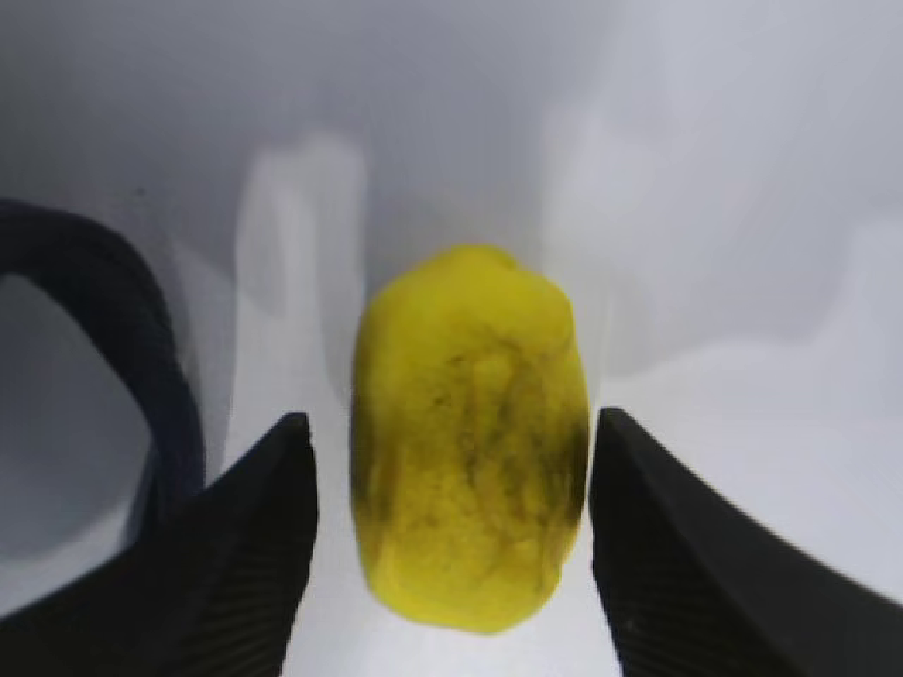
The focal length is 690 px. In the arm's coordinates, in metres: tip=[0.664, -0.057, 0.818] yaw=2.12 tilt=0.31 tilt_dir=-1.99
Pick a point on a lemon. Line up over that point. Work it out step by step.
Lemon: pixel (470, 437)
Going straight down, the gripper lands at: (448, 459)
Gap right in the picture ≈ 0.006 m
Gap up in the picture ≈ 0.007 m
Picture right, in the arm's axes = (cos(yaw), sin(yaw)) = (cos(2.12), sin(2.12)) = (-0.522, 0.853)
Picture up, in the arm's axes = (-sin(yaw), cos(yaw)) = (-0.853, -0.522)
Move = gap right · picture right + gap up · picture up = 0.006 · (-0.522, 0.853) + 0.007 · (-0.853, -0.522) = (-0.009, 0.001) m
Target = tip + move = (0.664, -0.057) + (-0.009, 0.001) = (0.655, -0.056) m
Length of the move = √((-0.009)² + 0.001²) = 0.009 m
Lined up before moving (within 0.02 m)? 0.009 < 0.02, so yes
